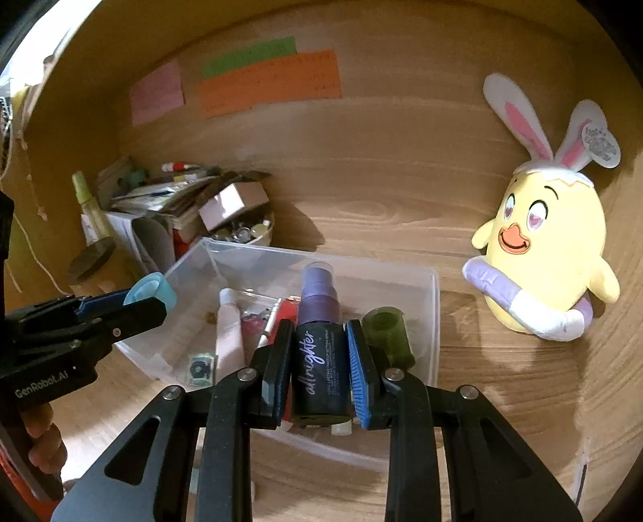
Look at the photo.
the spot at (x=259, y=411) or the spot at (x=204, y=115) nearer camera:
The spot at (x=259, y=411)
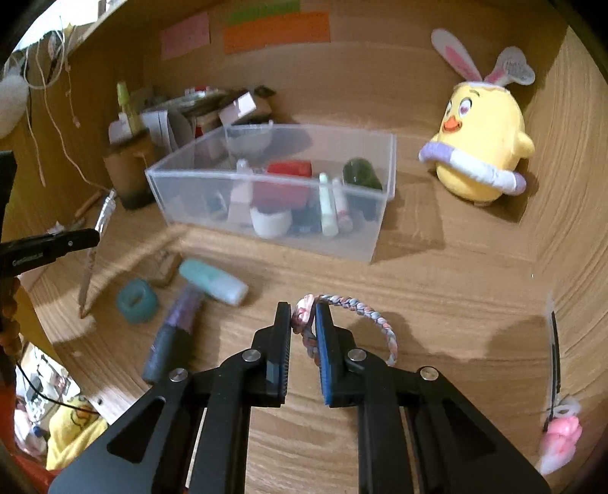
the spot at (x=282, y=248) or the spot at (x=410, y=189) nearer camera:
The spot at (x=282, y=248)
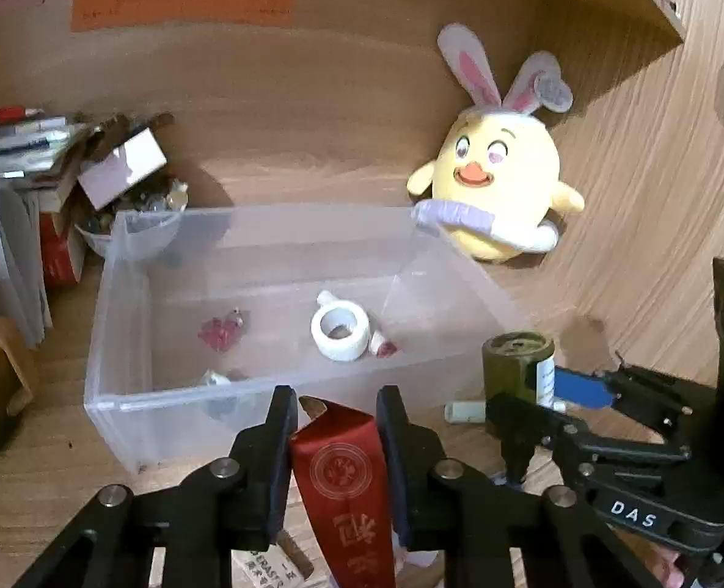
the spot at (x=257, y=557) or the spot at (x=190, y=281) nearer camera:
The spot at (x=257, y=557)
